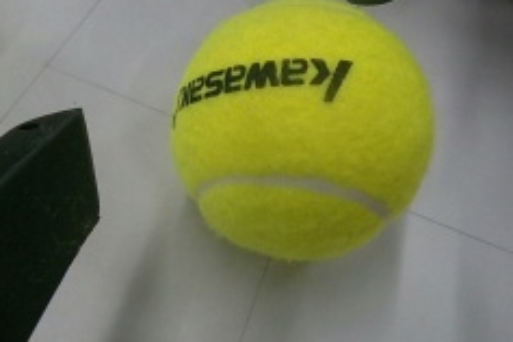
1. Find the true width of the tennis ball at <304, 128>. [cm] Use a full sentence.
The tennis ball at <304, 128> is roughly 5.9 centimeters across.
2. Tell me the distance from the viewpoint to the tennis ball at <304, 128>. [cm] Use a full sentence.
The z-distance from the camera to the tennis ball at <304, 128> is 9.3 centimeters.
